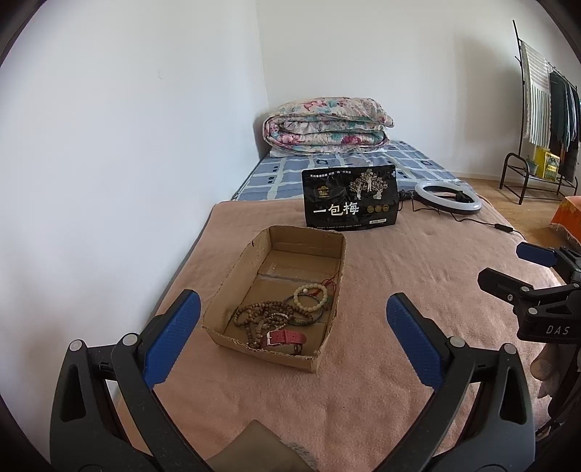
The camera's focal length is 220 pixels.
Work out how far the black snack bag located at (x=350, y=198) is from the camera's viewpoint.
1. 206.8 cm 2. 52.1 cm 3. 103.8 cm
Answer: 2. 52.1 cm
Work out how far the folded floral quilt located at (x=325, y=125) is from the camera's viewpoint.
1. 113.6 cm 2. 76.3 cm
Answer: 1. 113.6 cm
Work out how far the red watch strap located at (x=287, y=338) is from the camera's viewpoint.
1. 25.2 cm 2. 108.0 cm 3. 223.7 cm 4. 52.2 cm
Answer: 1. 25.2 cm
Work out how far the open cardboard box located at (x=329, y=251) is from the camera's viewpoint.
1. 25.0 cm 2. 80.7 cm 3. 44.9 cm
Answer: 3. 44.9 cm
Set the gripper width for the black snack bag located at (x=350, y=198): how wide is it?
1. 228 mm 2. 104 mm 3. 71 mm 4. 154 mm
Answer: 4. 154 mm
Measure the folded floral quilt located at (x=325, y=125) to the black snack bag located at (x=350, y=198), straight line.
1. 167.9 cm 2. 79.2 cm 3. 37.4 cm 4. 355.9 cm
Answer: 2. 79.2 cm
